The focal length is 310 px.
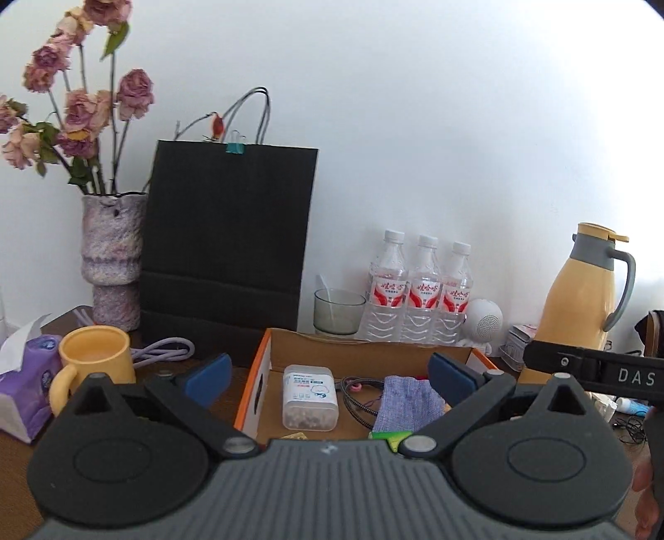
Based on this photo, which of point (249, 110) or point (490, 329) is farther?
point (490, 329)

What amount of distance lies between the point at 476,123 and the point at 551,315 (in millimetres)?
374

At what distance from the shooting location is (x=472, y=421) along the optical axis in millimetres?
66

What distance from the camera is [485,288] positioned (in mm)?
572

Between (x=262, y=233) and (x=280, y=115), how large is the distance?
0.747 feet

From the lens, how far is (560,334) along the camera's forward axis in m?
0.397

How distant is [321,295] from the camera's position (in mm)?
536

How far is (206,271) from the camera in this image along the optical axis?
0.427 meters

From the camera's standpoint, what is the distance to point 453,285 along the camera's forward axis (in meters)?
0.513

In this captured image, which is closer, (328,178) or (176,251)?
(176,251)

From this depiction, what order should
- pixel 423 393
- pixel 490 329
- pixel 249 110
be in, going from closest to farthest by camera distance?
1. pixel 423 393
2. pixel 249 110
3. pixel 490 329

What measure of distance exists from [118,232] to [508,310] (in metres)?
0.758

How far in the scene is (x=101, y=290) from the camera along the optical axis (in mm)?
428

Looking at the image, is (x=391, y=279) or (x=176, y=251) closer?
(x=176, y=251)

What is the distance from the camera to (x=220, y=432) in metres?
0.063

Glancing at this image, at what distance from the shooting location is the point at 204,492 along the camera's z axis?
0.142 feet

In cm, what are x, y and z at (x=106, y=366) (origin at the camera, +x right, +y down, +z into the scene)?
(-24.5, 9.5, 26.3)

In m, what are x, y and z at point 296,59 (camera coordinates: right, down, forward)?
(-0.062, -0.391, 0.451)

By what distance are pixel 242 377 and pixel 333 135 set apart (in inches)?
16.40

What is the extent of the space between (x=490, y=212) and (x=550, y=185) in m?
0.182

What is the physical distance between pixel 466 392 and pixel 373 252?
455 millimetres

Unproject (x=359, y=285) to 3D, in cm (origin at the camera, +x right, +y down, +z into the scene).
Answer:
(5.1, 1.3, 55.9)

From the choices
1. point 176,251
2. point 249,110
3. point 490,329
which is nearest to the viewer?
point 176,251
